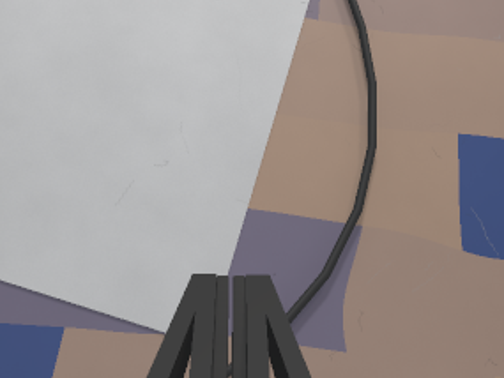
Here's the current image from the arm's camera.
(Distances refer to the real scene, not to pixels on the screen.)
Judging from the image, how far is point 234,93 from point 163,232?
The distance is about 6.9 centimetres.
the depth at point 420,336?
About 25.9 centimetres.
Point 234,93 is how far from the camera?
It's roughly 27.9 centimetres from the lens.
